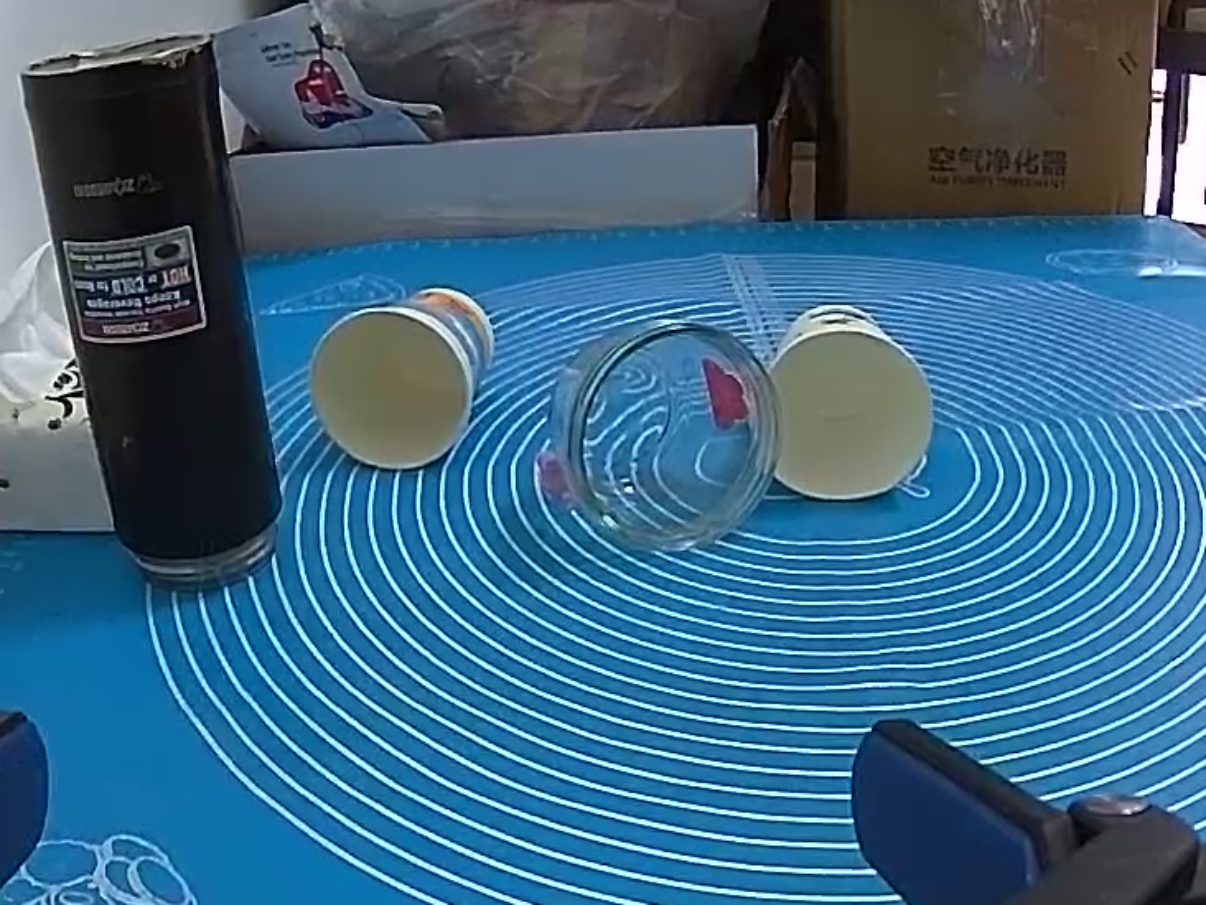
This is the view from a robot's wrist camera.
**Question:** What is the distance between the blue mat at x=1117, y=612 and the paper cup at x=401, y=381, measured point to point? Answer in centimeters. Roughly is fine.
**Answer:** 29

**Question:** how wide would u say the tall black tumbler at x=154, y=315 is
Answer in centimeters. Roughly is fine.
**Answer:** 6

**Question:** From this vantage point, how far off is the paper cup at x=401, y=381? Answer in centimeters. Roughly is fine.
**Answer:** 51

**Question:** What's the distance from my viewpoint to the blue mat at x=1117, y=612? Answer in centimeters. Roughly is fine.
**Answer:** 37

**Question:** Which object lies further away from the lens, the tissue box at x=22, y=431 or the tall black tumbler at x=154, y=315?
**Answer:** tissue box

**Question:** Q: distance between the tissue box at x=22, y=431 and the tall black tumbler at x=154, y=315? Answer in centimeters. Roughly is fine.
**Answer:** 11

